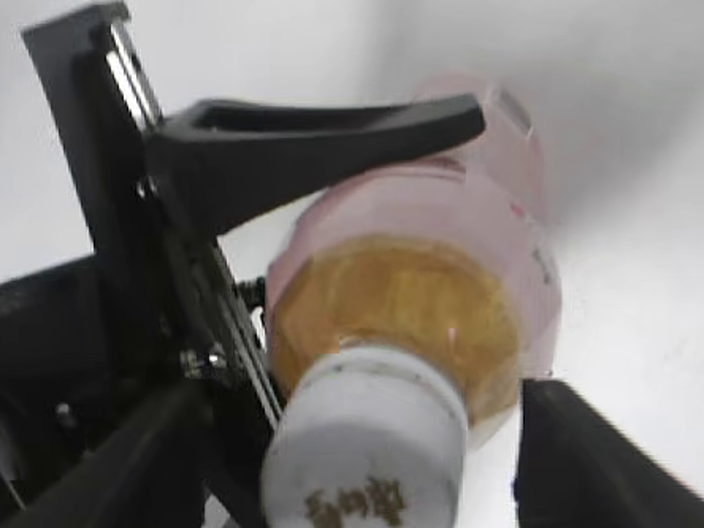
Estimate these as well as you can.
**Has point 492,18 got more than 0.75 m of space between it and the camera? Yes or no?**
no

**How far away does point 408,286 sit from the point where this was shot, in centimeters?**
about 13.0 cm

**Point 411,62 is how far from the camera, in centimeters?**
about 31.9 cm

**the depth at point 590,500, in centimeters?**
about 8.7 cm

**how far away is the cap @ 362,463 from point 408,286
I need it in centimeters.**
about 3.7 cm

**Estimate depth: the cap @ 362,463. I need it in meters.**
about 0.101 m

